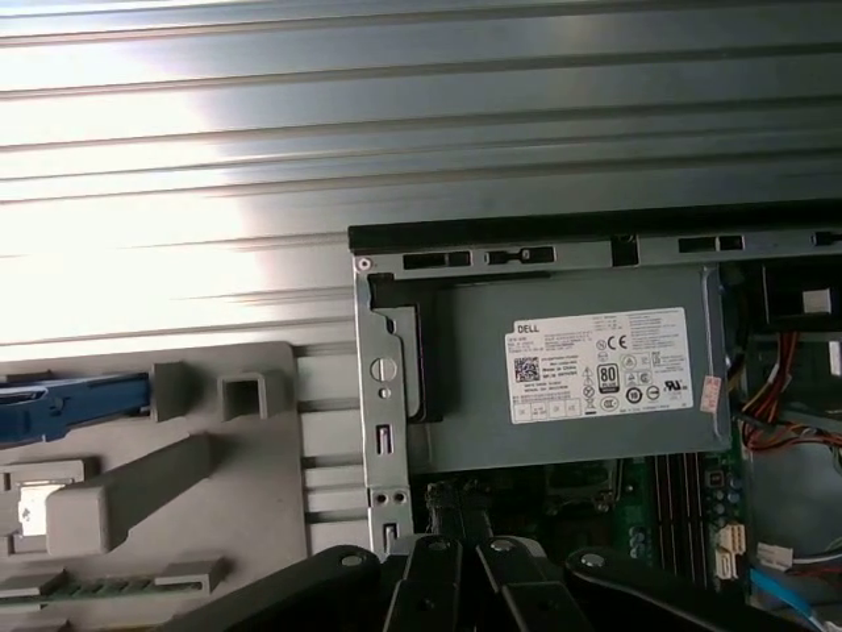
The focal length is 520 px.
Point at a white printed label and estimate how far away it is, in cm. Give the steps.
Location: (600, 365)
Endpoints: (508, 373), (688, 357)
Size in pixels = sqrt((688 - 508)^2 + (373 - 357)^2) = 181 px
Actual size: about 7.6 cm
Distance from the camera = focal length * actual size / size in pixels = 520 * 7.6 / 181 = 21.8 cm
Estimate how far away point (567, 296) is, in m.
0.217
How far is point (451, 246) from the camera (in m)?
0.206
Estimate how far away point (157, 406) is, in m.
0.325
